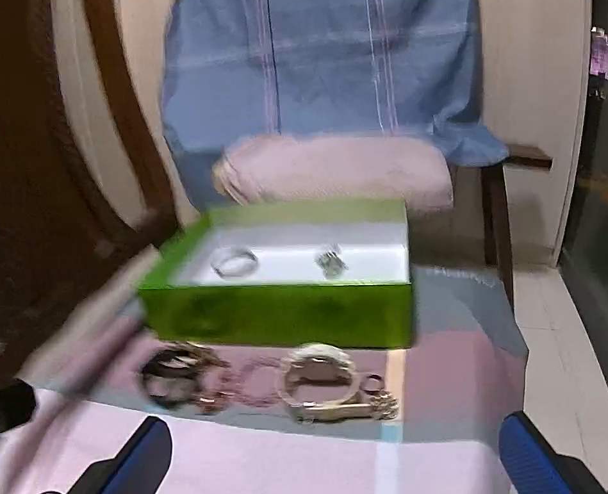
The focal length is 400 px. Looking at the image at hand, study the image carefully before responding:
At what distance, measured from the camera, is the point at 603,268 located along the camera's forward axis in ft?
2.909

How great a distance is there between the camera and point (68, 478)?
0.824 feet

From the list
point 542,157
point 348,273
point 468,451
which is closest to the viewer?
point 468,451

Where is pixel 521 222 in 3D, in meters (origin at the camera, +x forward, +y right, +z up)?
(1.172, 0.718, 0.104)

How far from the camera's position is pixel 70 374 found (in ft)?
1.075

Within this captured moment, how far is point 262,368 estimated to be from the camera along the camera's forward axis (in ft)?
1.167

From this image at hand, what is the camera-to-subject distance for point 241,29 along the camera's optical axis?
1.068m

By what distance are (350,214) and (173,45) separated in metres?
0.958

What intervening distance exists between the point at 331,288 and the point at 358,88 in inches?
35.57

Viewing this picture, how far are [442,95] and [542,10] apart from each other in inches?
17.32

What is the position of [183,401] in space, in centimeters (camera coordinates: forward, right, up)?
(32.5, -11.1, -13.5)

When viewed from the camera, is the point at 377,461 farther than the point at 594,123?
No

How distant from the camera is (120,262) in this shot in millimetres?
431

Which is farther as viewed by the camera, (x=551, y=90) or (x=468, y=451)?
(x=551, y=90)

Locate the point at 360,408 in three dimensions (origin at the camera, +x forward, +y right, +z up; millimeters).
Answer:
(287, 43, -125)

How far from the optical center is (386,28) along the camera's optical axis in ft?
3.247

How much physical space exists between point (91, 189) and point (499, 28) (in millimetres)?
1106

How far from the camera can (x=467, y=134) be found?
969 millimetres

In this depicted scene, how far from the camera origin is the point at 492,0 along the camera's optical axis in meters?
0.883

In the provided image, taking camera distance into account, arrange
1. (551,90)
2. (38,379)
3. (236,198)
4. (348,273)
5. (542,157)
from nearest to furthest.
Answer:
(38,379), (348,273), (236,198), (542,157), (551,90)

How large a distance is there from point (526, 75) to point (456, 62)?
22.5 cm

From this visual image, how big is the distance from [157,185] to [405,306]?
360mm

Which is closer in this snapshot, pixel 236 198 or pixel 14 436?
pixel 14 436
